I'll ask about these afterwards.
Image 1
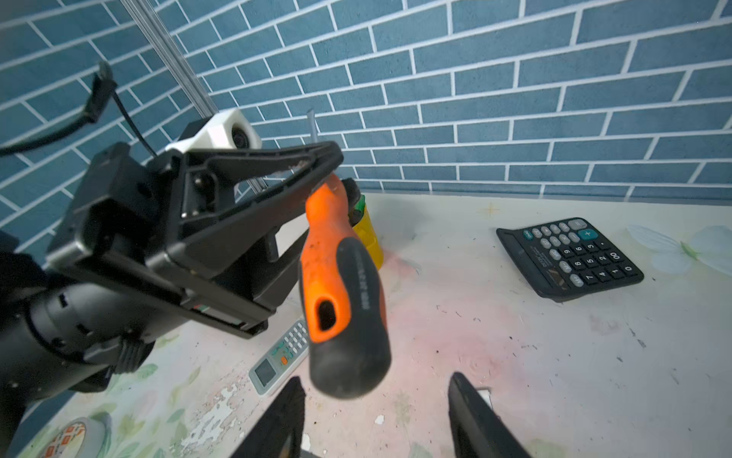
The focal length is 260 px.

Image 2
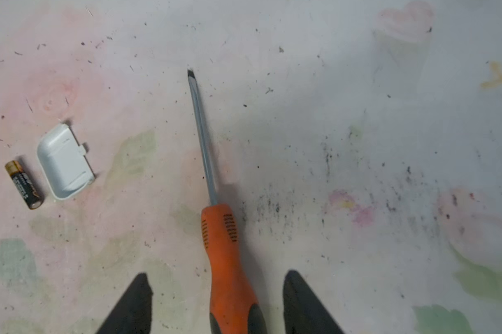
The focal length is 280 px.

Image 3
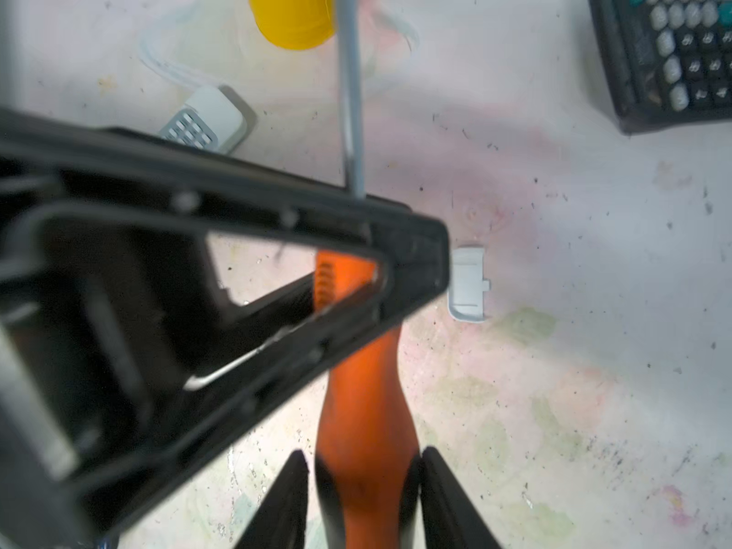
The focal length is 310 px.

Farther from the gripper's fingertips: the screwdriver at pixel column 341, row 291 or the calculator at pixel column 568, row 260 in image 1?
calculator
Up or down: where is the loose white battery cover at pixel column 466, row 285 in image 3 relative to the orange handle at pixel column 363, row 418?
up
